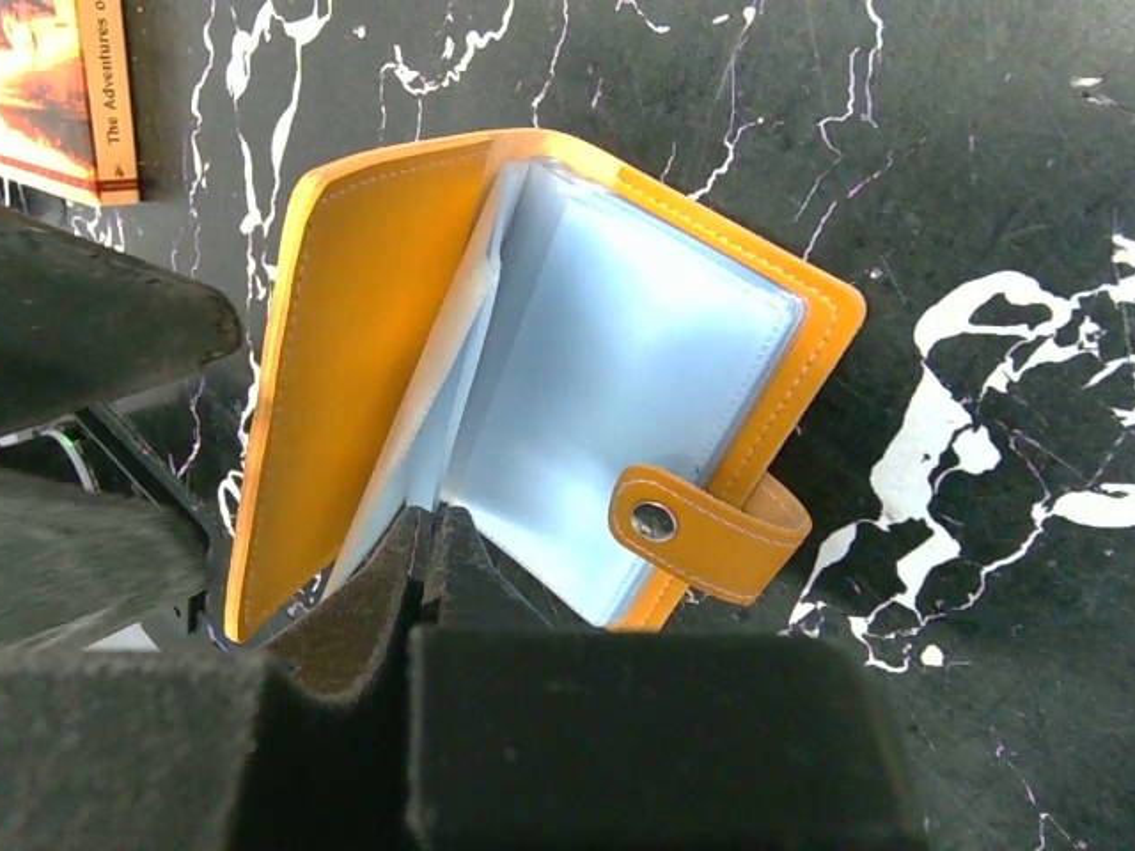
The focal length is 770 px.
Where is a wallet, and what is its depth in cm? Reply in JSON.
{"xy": [552, 350], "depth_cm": 16.4}
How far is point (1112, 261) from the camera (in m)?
0.116
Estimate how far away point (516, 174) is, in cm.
15.4
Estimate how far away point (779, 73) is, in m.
0.139
